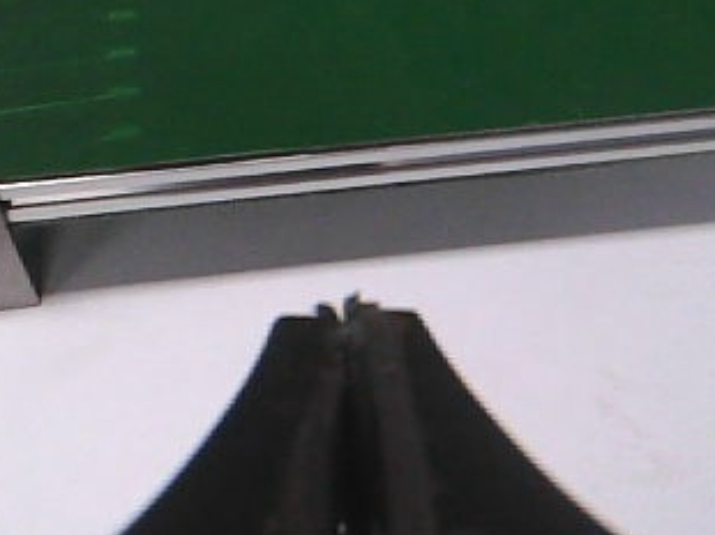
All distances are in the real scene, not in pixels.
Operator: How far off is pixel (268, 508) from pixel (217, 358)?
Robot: about 0.29 meters
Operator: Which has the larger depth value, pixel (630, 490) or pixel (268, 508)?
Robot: pixel (630, 490)
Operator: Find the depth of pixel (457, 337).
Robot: about 0.38 meters
